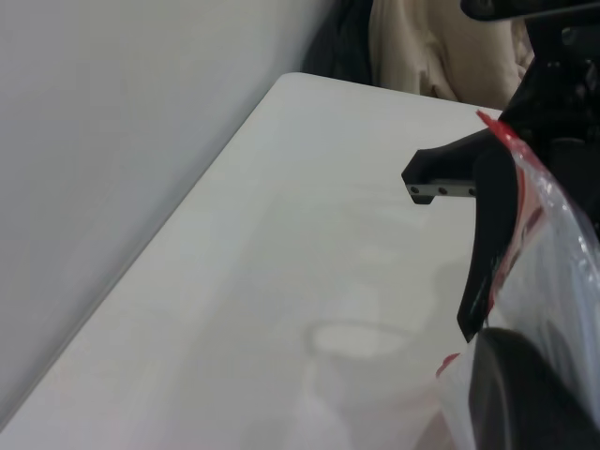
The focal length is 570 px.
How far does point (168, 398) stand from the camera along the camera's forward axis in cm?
37.5

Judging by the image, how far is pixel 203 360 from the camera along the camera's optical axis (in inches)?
15.85

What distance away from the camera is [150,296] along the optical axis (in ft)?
1.477

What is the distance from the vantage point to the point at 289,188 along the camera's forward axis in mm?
586

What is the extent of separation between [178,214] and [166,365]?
0.577 ft

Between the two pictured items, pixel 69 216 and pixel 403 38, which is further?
pixel 403 38

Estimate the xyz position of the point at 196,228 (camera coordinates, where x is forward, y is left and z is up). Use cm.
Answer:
(52.3, 10.0, 0.3)

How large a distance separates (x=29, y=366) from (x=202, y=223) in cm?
18.9

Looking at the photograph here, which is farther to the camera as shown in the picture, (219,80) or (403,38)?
(403,38)

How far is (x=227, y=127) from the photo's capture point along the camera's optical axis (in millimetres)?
641

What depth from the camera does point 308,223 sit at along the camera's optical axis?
1.775 feet

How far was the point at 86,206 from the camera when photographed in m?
0.424

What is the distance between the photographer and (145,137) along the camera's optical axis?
48.0 cm

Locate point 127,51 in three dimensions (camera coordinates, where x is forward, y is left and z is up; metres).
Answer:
(0.424, 0.130, 0.133)

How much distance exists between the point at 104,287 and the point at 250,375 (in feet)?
0.514

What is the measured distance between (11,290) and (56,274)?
0.042m
